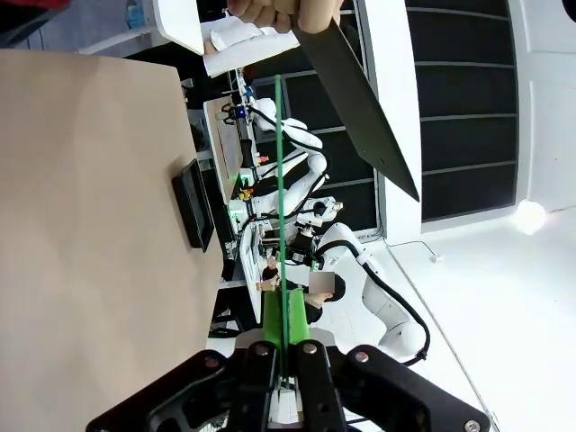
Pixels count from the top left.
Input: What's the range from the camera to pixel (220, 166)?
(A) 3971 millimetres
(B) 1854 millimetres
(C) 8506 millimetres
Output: (B) 1854 millimetres
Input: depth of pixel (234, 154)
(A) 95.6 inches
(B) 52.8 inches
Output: (A) 95.6 inches
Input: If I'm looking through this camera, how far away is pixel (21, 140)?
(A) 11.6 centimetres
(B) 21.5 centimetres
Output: (B) 21.5 centimetres
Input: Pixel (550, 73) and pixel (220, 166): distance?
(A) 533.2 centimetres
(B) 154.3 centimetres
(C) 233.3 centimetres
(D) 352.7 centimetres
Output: (A) 533.2 centimetres
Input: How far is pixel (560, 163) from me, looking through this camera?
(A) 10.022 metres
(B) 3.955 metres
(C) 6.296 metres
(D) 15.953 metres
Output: (B) 3.955 metres
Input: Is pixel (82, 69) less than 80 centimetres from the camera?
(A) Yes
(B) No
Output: (A) Yes
